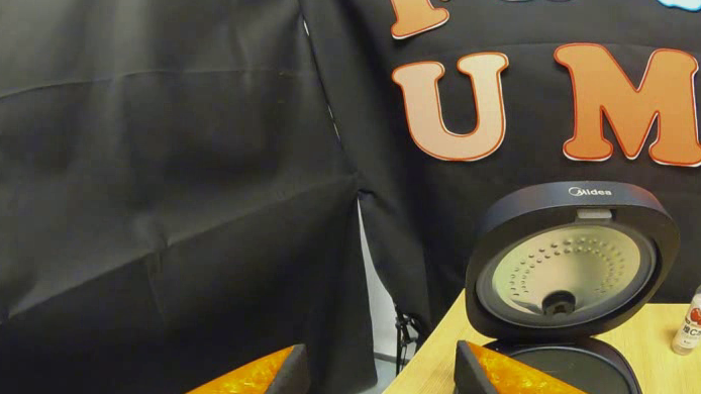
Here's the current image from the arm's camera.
Question: Is it the case that the spot at pixel x=561, y=103 is closer to the camera than the spot at pixel x=162, y=356?
Answer: Nope.

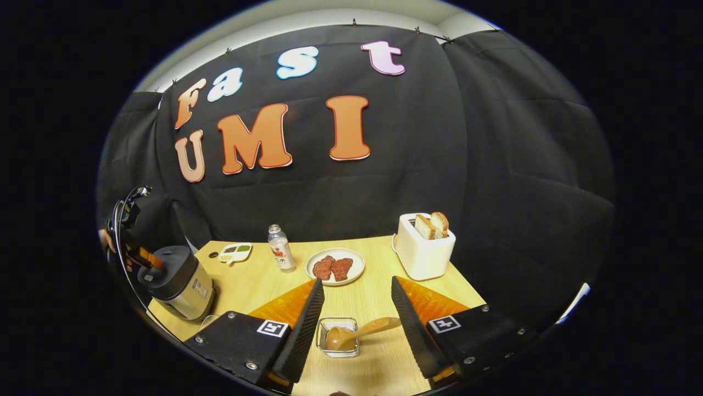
Question: Is it the case that the spot at pixel x=293, y=305 is closer to the camera than the spot at pixel x=271, y=142?
Answer: Yep.

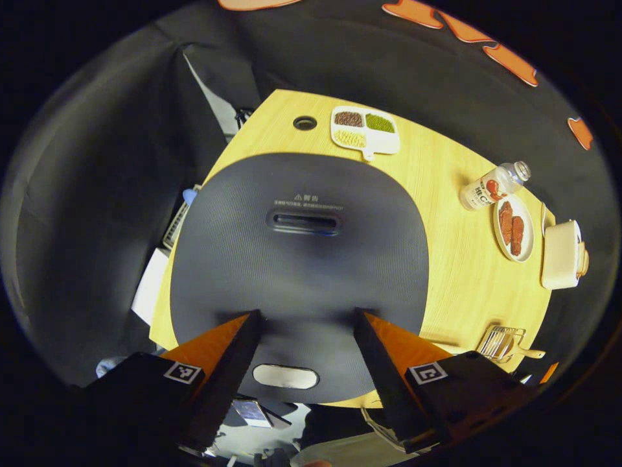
Question: Is it the case that the spot at pixel x=442, y=364 is closer to the camera than the spot at pixel x=127, y=253?
Answer: Yep.

